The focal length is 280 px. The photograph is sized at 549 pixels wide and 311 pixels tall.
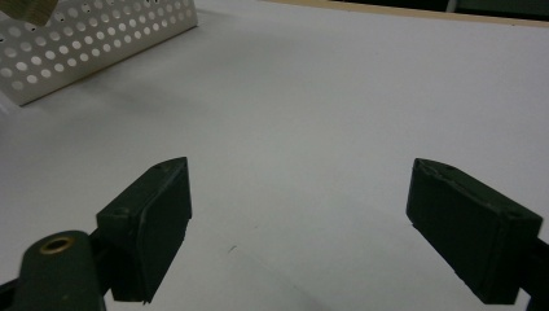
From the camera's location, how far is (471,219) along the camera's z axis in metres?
0.073

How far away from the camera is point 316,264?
0.482 feet

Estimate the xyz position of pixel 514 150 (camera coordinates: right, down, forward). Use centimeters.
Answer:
(16.3, -0.4, 18.8)

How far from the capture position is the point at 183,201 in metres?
0.086

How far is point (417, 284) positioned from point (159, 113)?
0.246 meters

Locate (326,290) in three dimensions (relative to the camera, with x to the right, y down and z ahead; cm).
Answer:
(2.6, 6.6, 13.7)

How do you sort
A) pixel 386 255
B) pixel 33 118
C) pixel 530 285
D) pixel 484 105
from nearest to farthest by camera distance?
1. pixel 530 285
2. pixel 386 255
3. pixel 484 105
4. pixel 33 118

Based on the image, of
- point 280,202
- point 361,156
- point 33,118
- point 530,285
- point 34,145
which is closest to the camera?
point 530,285

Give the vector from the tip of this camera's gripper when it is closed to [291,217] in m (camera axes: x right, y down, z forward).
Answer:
(0.002, 0.028, 0.057)

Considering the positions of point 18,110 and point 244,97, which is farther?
point 18,110

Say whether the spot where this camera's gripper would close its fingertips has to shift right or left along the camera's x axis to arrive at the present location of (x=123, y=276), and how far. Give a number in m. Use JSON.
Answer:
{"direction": "left", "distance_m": 0.044}

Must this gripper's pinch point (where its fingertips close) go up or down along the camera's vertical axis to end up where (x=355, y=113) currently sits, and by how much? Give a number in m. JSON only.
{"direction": "up", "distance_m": 0.044}

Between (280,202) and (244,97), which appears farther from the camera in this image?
(244,97)

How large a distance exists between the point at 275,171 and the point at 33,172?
19.8cm

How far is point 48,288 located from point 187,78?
294 mm

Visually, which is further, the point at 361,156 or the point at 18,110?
the point at 18,110

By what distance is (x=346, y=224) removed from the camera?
0.531 ft

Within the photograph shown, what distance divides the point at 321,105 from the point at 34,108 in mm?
308

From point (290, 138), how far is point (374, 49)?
6.80 inches

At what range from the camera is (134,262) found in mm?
63

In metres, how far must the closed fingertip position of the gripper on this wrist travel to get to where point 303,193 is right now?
0.072

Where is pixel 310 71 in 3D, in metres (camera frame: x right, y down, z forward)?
(0.039, -0.088, 0.294)

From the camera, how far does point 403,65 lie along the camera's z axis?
283 mm

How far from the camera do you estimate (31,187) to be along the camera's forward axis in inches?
8.43

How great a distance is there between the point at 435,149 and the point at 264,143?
123 mm

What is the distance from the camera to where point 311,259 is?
0.489 feet

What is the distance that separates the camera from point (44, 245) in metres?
0.059
